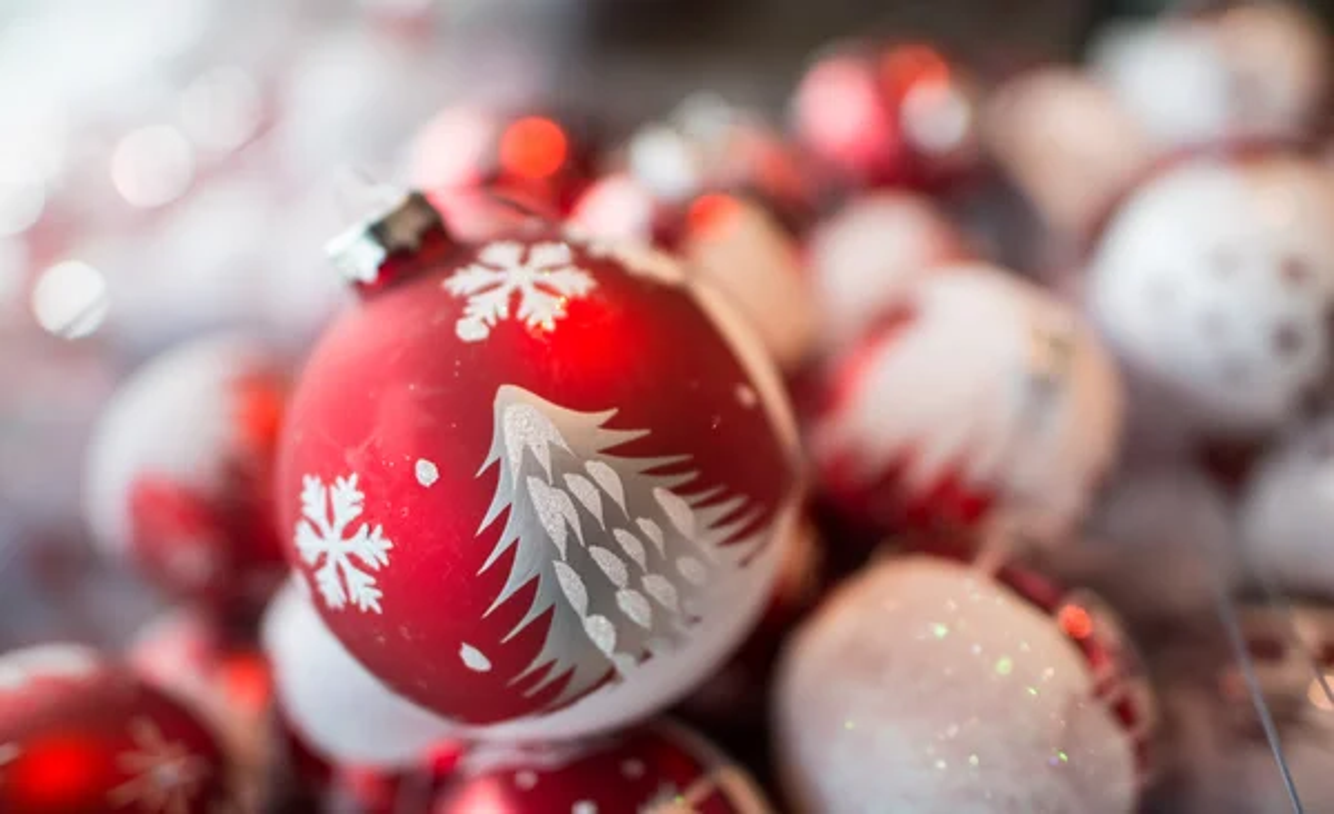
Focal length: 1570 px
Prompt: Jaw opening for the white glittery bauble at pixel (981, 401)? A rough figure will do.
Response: about 58 millimetres

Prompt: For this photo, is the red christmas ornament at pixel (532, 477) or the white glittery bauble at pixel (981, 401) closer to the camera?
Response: the red christmas ornament

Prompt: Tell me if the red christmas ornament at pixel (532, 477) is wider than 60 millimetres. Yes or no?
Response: yes

